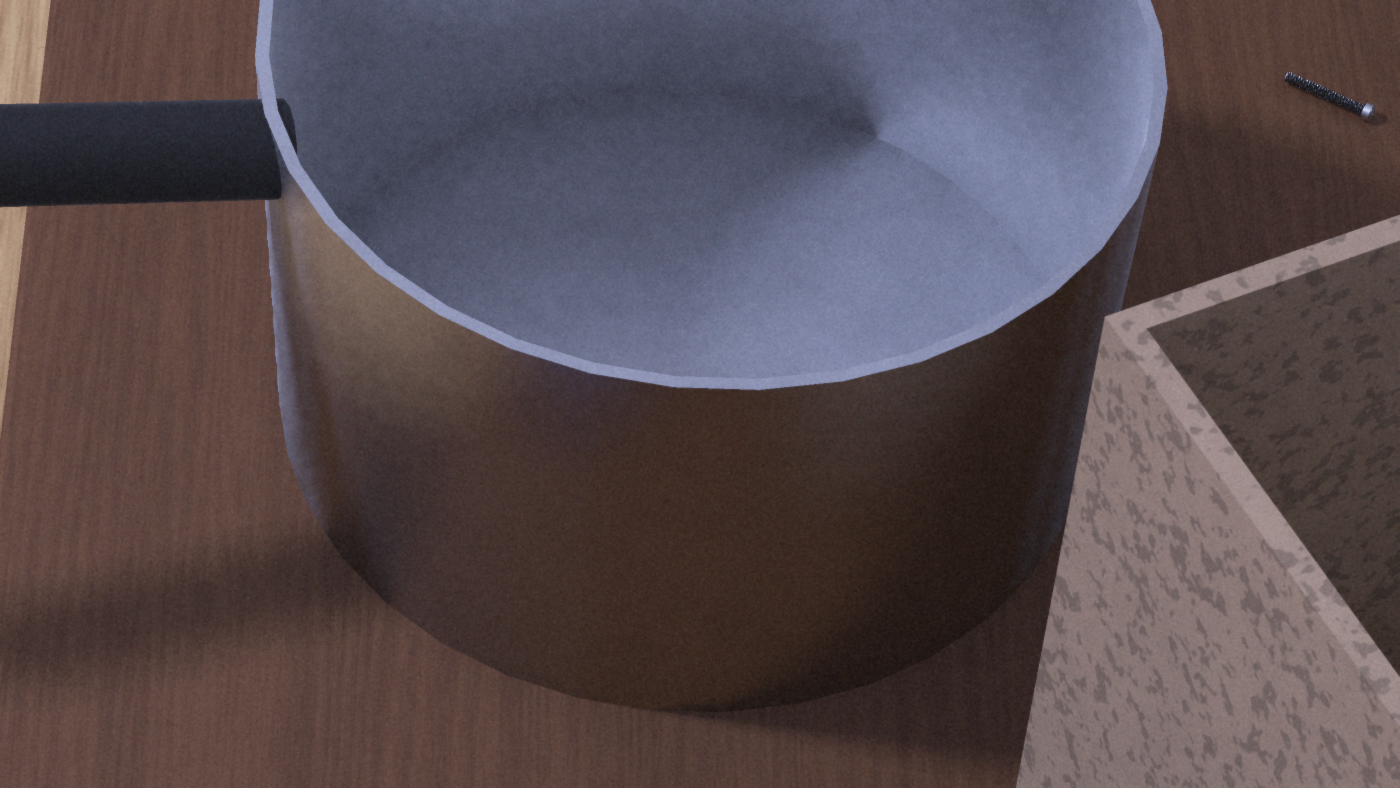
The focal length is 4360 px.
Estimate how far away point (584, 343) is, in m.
1.046
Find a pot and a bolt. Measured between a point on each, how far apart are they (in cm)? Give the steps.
Pot: pixel (673, 261), depth ≈ 106.4 cm
Bolt: pixel (1332, 96), depth ≈ 111.5 cm
Gap in the image plane ≈ 17.4 cm
Depth gap = 111.5 - 106.4 = 5.1 cm
Total distance = √(gap in the image plane² + depth gap²) = √(17.4² + 5.1²) = 18.1 cm
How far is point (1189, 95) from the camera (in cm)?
111.7
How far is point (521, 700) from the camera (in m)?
0.981
